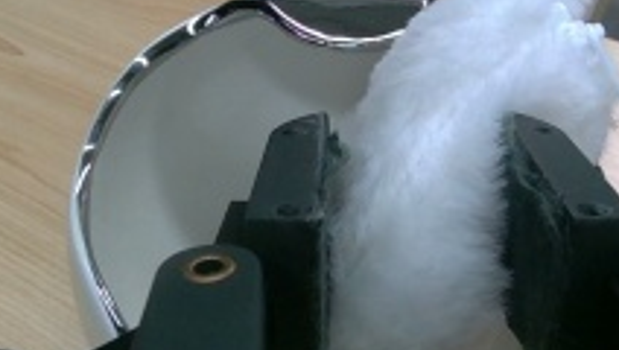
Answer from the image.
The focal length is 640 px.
From this vantage point, how far off is the white bowl at (167, 121) (cm)? -> 18cm
the depth at pixel (556, 100) (cm)? -> 9cm
Which of these two is further from the camera: pixel (313, 42), pixel (442, 307)? -> pixel (313, 42)
Along the viewing direction, how far away is pixel (448, 269) (cm)? -> 8cm
Depth check: which is nearer the camera, pixel (448, 231) or pixel (170, 74)? -> pixel (448, 231)
What's the camera depth reading for pixel (100, 336) (cm)? -> 13cm
